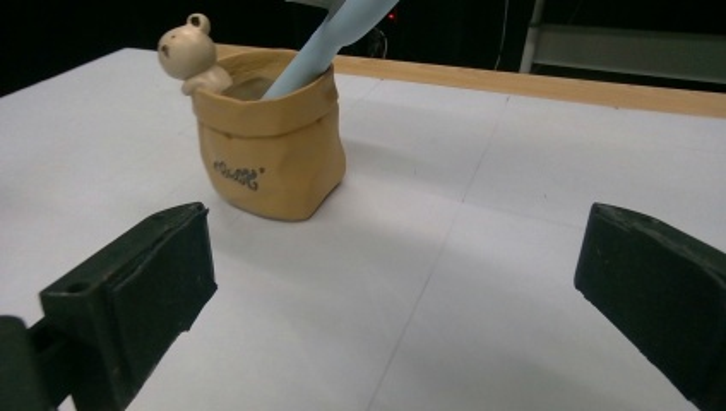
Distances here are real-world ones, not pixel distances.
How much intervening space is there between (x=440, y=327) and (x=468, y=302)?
0.062 feet

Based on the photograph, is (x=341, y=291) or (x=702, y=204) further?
(x=702, y=204)

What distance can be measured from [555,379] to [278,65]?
8.29 inches

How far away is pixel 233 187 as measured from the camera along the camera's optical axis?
0.690 feet

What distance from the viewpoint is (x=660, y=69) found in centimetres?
132.0

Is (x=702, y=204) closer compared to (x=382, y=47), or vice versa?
(x=702, y=204)

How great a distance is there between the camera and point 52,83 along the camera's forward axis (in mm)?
428

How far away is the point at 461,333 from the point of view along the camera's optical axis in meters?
0.16

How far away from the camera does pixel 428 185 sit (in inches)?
9.22

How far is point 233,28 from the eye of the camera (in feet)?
4.55

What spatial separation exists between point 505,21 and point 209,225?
1.55 m

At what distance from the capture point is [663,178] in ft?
0.73

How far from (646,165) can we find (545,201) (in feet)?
0.26

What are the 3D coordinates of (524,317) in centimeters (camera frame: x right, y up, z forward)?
(7.0, -4.9, 16.0)

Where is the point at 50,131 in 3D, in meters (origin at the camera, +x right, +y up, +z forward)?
(-0.282, 0.067, 0.334)

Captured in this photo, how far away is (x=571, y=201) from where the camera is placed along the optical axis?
214 millimetres

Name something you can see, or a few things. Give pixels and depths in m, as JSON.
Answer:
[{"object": "pot", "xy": [269, 146], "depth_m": 0.184}, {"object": "brush handle", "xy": [326, 43], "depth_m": 0.173}]

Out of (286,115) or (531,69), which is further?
(531,69)
